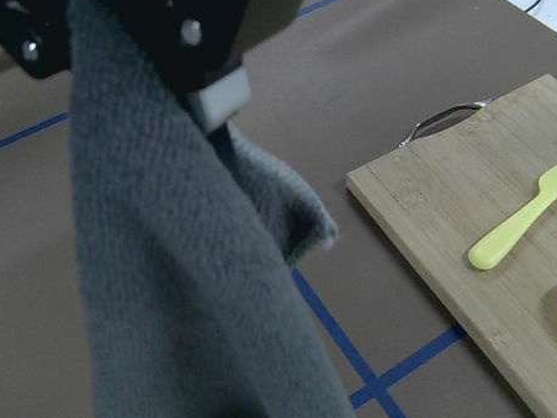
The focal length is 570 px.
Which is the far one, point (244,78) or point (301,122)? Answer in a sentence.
Seen from the camera, of point (244,78) and point (301,122) the further one is point (301,122).
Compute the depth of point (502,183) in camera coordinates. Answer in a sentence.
In camera coordinates, point (502,183) has a depth of 498 millimeters.
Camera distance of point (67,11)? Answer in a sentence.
Seen from the camera, point (67,11) lies at a depth of 135 millimeters.
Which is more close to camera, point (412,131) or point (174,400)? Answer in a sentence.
Between point (412,131) and point (174,400), the one more in the foreground is point (174,400).
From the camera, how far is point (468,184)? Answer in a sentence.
In this image, the depth of point (468,184) is roughly 499 millimeters.
